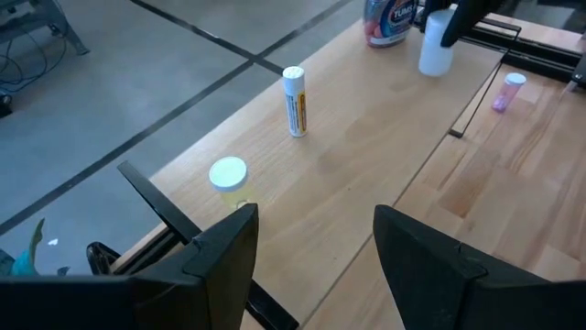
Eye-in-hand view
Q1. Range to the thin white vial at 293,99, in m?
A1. 0.265

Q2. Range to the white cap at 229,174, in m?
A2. 0.206

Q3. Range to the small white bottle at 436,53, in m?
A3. 0.321

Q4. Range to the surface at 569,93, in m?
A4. 0.517

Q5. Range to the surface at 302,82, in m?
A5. 0.256

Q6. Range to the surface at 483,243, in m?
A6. 0.369

